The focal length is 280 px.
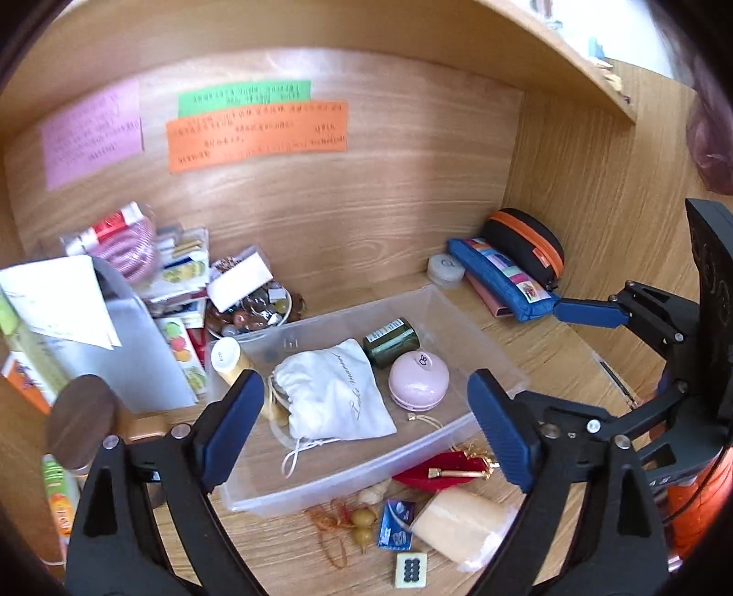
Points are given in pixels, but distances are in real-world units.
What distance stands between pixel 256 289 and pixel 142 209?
163 millimetres

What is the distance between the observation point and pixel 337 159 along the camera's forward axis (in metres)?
0.315

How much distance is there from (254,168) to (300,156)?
56 millimetres

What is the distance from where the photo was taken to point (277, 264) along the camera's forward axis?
36.1 cm

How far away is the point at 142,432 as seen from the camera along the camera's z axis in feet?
0.461

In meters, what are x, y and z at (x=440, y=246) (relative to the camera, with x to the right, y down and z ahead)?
(0.130, -0.087, 0.477)

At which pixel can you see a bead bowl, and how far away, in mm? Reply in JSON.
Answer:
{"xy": [250, 312], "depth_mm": 291}

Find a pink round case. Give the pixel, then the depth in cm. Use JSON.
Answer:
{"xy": [419, 378], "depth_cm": 25.8}

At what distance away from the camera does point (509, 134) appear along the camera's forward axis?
1.265 ft

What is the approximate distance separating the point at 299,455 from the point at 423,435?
0.123 meters

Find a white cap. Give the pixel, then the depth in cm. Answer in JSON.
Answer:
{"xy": [229, 362], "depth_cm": 18.7}

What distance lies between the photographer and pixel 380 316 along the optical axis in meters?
0.312

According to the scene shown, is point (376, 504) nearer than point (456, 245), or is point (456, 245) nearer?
point (376, 504)

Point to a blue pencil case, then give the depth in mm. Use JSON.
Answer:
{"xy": [500, 280], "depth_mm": 383}

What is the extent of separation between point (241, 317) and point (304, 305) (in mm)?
125

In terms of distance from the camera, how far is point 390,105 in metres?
0.293

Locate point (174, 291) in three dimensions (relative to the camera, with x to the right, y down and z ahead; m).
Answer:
(-0.166, -0.005, 0.202)

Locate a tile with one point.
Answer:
[411, 569]

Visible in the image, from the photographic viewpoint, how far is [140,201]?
226 millimetres

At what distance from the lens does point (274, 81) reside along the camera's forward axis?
0.221 m

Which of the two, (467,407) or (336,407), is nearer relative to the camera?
(336,407)

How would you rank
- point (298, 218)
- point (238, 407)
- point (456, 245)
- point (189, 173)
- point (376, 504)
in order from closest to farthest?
point (238, 407)
point (376, 504)
point (189, 173)
point (298, 218)
point (456, 245)

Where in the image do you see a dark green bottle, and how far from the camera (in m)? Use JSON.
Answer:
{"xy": [392, 342], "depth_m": 0.294}
